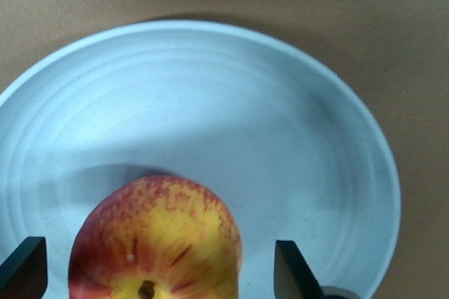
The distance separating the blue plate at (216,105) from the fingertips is 7.3 cm.
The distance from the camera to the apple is 13.6 cm.
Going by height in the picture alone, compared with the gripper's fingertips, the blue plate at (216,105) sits higher.
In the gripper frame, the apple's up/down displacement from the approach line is 1.6 cm up.
